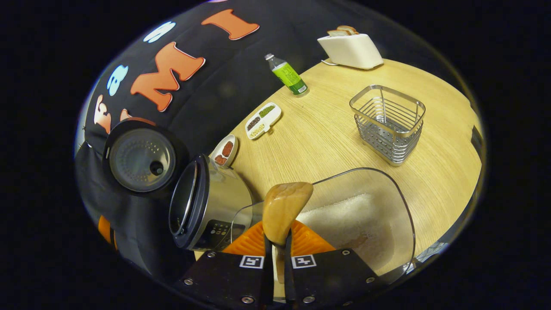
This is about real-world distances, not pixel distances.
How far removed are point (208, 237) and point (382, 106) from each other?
1.236ft

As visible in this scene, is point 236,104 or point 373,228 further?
point 236,104

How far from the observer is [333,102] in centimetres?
31.7

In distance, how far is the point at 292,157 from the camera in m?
0.320

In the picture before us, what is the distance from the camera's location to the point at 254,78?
1.777ft

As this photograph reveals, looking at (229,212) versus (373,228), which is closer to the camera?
(373,228)

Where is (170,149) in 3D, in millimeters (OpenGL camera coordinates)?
(-257, 22, -264)

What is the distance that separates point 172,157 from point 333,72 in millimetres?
600

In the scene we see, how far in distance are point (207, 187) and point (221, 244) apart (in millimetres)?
121

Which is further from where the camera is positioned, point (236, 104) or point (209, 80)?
point (236, 104)

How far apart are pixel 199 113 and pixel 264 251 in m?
0.712

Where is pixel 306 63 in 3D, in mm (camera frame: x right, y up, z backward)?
(154, 539, -522)

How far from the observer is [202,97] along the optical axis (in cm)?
53.1

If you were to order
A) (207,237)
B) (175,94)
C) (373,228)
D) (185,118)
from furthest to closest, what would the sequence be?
(185,118), (175,94), (207,237), (373,228)

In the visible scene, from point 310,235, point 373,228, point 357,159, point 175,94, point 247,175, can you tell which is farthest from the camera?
point 175,94

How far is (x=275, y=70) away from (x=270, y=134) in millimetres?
236

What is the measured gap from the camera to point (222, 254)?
0.200 ft

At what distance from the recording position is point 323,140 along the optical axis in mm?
284

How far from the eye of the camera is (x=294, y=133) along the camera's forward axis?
1.172ft

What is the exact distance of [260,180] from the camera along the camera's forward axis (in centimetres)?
35.0

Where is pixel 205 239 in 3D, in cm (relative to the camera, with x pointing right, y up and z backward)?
(-11.0, -14.4, -15.8)

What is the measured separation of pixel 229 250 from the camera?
0.073m

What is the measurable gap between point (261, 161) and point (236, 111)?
1.338 feet
